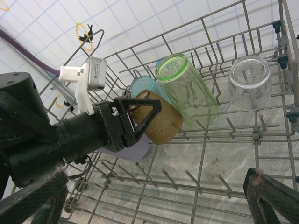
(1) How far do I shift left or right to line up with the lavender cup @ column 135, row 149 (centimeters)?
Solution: Estimate: 4 centimeters to the left.
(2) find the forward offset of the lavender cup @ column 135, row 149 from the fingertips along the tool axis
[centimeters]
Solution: Around 25 centimeters forward.
